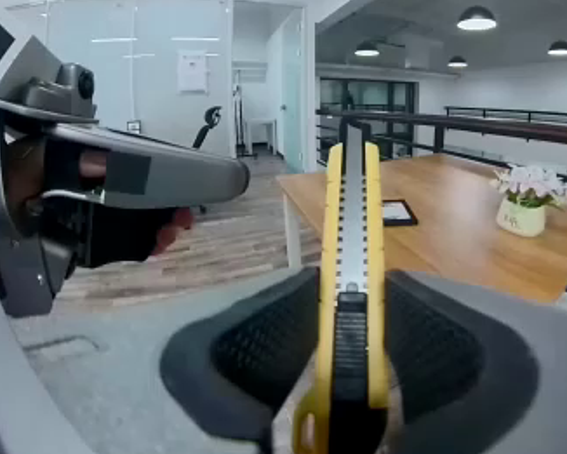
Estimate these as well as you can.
I need to know which of pixel <180, 223> and the wooden table near <456, 221> is farther from the camera.
Answer:
the wooden table near <456, 221>
I need to know which of pixel <449, 355> and pixel <329, 53> is farther from the camera.
Answer:
pixel <329, 53>
I need to know which of pixel <171, 96> and pixel <430, 61> is farther from the camera.
Answer:
pixel <430, 61>
